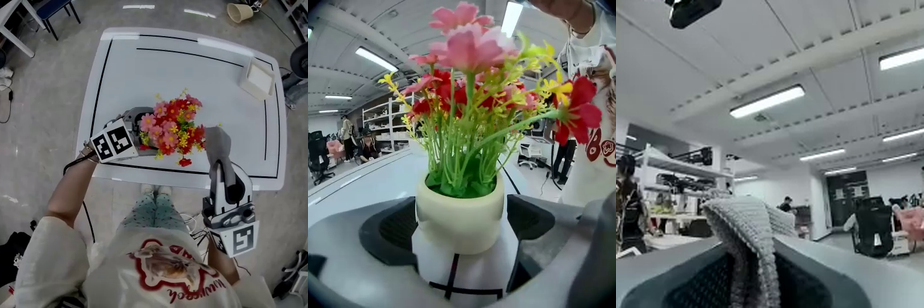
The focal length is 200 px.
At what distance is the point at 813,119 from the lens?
4.343 m

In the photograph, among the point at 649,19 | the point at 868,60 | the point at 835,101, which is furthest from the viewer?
the point at 835,101

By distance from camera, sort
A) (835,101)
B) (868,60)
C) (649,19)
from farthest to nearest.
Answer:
(835,101), (868,60), (649,19)

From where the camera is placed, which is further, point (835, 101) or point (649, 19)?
point (835, 101)

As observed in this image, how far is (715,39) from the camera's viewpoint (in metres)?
2.108

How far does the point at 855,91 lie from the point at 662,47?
10.377ft

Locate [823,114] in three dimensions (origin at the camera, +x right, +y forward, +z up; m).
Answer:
(1.129, 4.146, 0.829)

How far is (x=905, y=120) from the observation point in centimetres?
459.8

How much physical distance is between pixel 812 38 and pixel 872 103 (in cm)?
222.5

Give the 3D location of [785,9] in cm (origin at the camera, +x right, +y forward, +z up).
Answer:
(19.2, 180.8, 149.4)

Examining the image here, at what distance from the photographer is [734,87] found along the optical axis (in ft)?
9.540

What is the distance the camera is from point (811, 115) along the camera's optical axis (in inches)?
164.68

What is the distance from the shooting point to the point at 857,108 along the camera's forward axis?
3924 mm

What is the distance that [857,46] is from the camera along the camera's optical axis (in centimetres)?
211.9

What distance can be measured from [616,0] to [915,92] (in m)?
4.837

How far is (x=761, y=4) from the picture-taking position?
1721 millimetres

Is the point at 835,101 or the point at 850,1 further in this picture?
the point at 835,101

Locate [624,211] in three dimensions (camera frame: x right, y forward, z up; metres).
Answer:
(-1.492, 1.774, -0.628)

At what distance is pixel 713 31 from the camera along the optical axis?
6.512ft

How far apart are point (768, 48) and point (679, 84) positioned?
1532 millimetres

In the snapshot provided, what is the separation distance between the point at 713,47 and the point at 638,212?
215.9 centimetres

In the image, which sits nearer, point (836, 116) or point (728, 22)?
point (728, 22)

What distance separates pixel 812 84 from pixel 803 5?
1.475m
